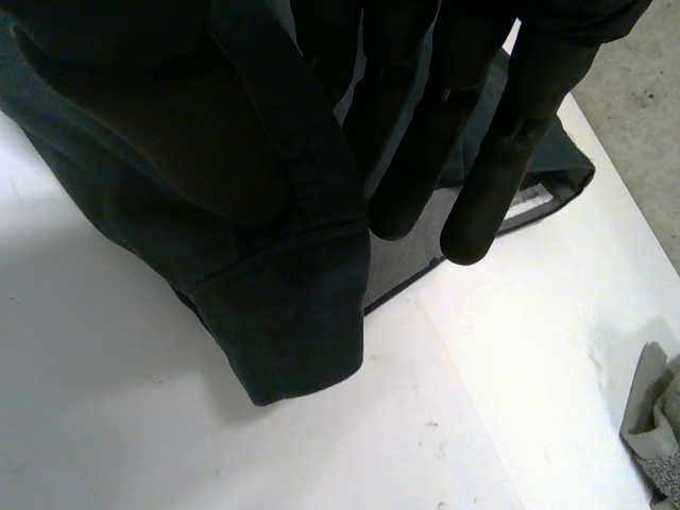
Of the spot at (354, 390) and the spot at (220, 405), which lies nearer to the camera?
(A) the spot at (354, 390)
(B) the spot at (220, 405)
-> (B)
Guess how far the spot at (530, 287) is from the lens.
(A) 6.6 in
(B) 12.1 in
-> (B)
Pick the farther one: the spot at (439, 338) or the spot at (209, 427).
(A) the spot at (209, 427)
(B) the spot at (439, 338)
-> (B)
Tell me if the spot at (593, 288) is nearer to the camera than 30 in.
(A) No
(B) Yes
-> (B)
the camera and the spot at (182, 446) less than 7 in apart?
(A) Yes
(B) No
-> (A)
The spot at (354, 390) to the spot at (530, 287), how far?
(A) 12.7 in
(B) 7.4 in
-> (B)
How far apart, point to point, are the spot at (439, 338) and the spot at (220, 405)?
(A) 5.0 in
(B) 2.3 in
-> (A)
